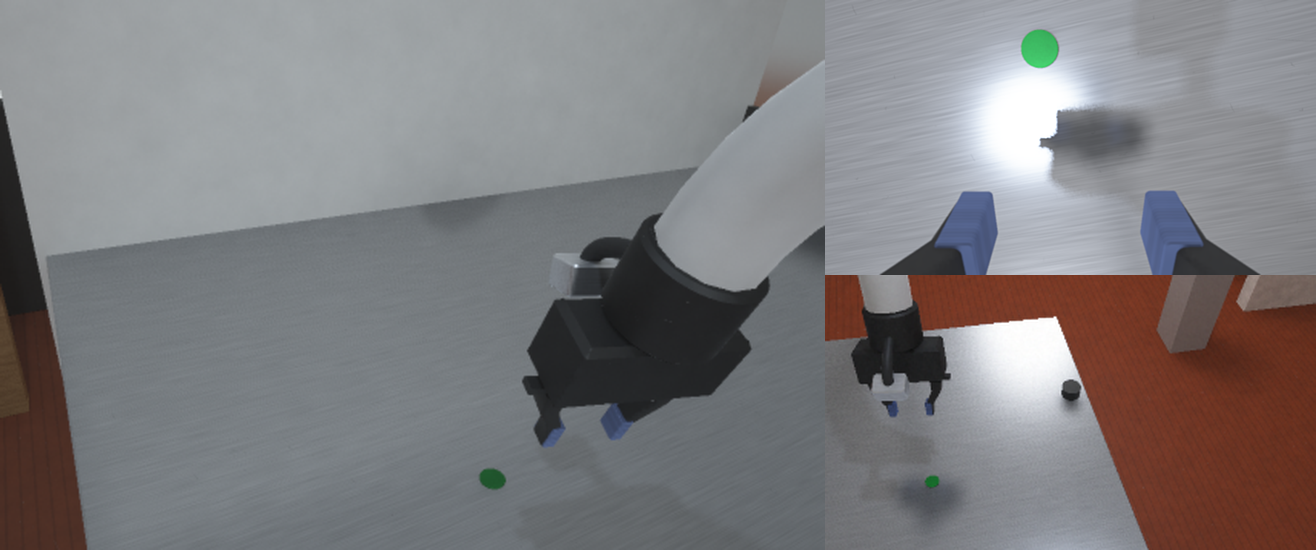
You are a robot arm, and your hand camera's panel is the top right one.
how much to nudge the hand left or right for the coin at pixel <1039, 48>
0.017 meters left
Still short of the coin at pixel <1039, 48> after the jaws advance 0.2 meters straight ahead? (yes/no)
no
